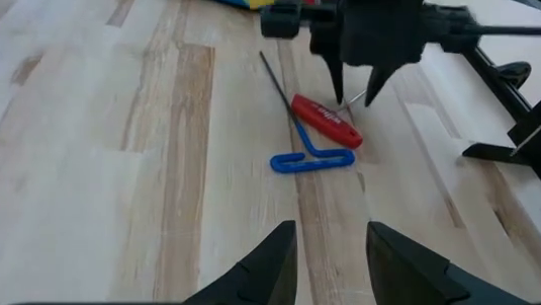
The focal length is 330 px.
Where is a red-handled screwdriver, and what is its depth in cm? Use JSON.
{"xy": [317, 115], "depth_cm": 31.0}
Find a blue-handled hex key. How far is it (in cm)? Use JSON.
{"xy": [288, 163], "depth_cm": 26.9}
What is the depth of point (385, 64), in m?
0.24
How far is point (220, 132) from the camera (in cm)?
27.2
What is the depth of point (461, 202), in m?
0.31
